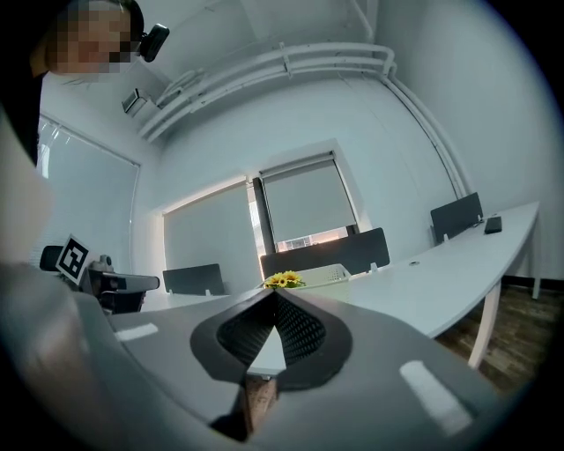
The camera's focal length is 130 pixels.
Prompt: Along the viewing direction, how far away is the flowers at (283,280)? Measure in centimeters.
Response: 48.4

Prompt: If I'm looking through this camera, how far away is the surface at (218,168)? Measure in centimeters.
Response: 110.8

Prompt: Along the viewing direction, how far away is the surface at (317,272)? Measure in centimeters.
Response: 61.0

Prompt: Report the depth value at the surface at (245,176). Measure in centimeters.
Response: 119.6

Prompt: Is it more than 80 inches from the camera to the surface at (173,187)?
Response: No

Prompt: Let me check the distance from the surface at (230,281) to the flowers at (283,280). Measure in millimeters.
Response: 774

